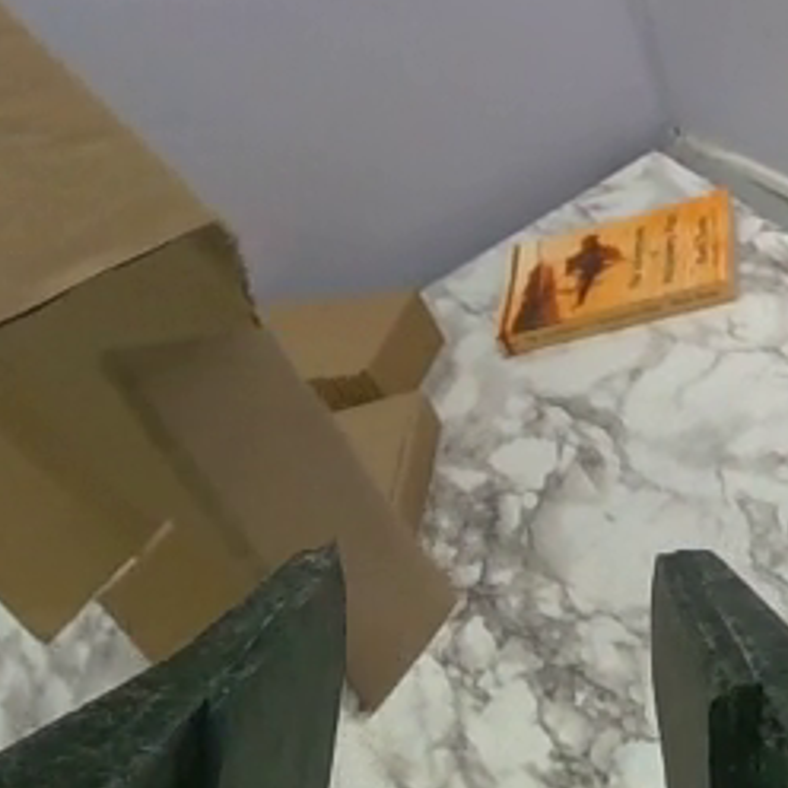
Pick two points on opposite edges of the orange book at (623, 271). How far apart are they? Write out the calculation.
True span ≈ 17.5 cm
Opposite edges: (503, 304), (733, 242)
Span in pixels = √((733 − 503)² + (304 − 242)²) = 238 px
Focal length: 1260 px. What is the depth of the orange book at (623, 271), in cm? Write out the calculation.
Distance from the camera = focal length × true span ÷ span in pixels = 1260 × 17.5 ÷ 238 = 92.6 cm
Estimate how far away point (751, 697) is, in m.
0.095
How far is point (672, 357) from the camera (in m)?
0.835
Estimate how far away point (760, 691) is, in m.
0.096
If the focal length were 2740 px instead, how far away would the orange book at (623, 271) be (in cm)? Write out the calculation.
Distance from the camera = focal length × true span ÷ span in pixels = 2740 × 17.5 ÷ 238 = 201.5 cm
